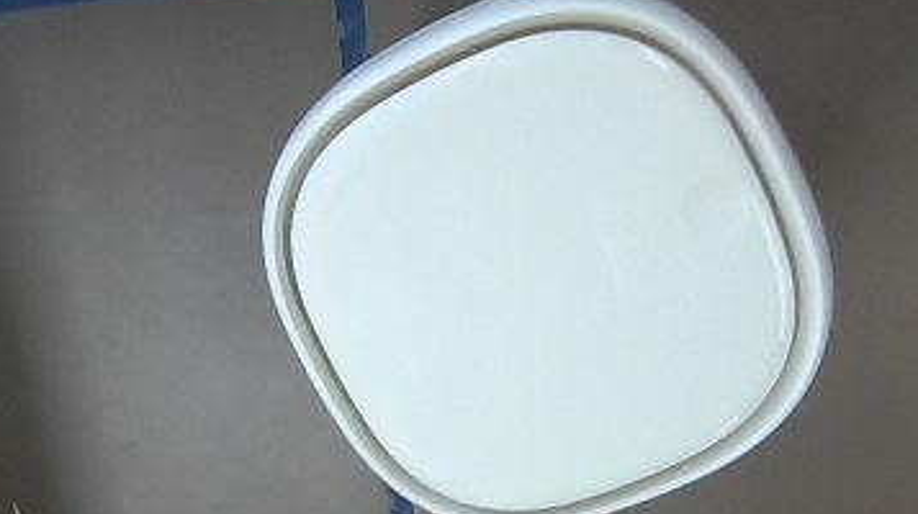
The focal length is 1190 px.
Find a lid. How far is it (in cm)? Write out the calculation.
Pixel: (551, 278)
Endpoints: (313, 377), (784, 141)
Size in pixels = √((784 − 313)² + (377 − 141)²) = 527 px
Physical size ≈ 12.9 cm
Depth = focal length × physical size / size in pixels = 1190 × 12.9 / 527 = 29.1 cm
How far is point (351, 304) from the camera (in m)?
0.300
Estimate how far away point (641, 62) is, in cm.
27.0
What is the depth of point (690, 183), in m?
0.276
